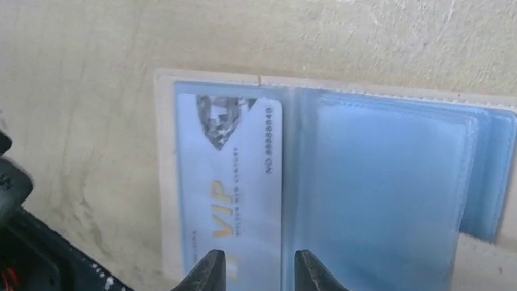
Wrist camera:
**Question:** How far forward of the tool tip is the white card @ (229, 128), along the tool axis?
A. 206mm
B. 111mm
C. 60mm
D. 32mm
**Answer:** C. 60mm

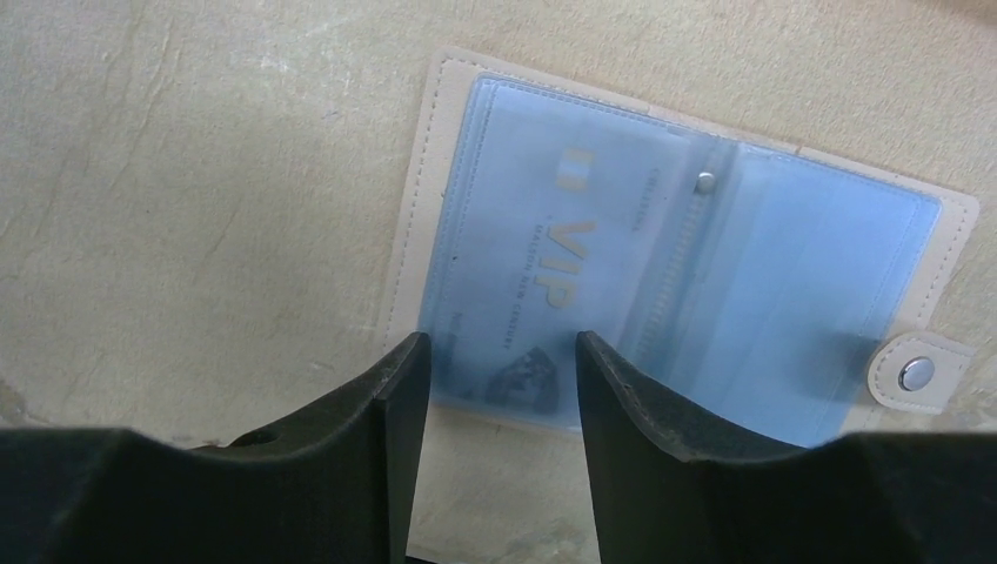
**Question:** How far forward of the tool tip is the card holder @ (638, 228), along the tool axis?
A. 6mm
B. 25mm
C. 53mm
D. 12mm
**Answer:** B. 25mm

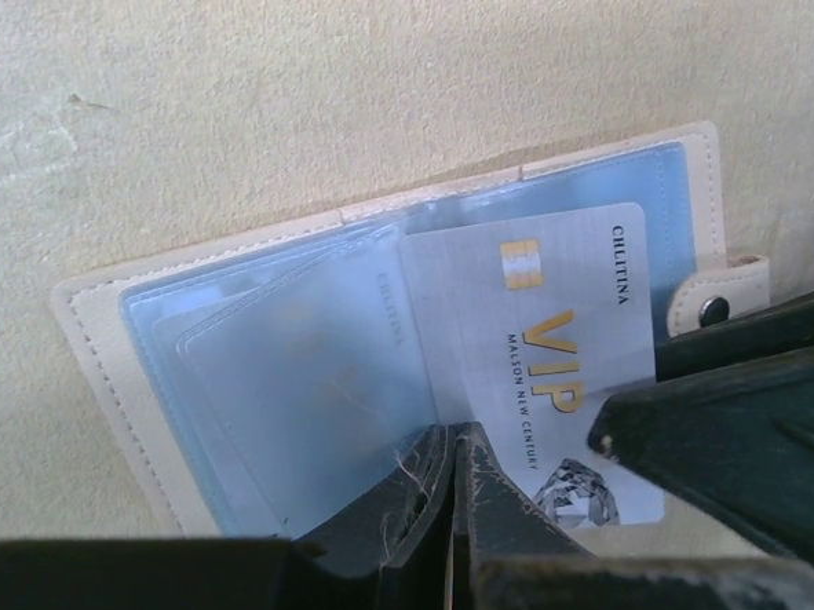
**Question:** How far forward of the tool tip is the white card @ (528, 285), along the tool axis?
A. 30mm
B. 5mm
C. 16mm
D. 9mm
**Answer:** A. 30mm

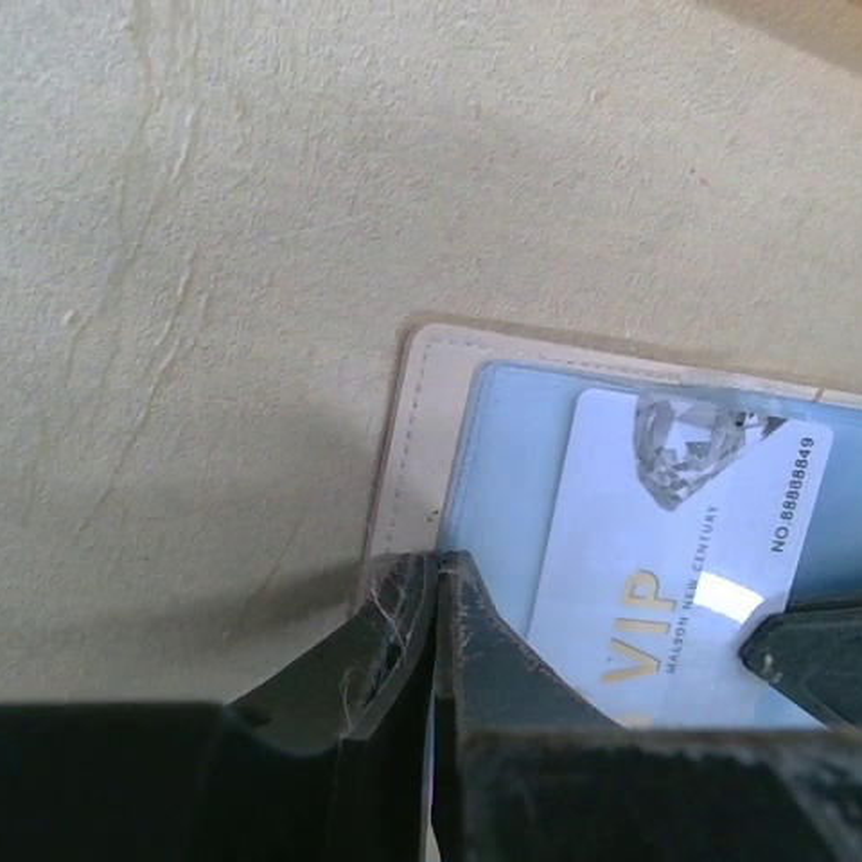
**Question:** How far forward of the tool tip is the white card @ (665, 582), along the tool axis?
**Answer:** 5mm

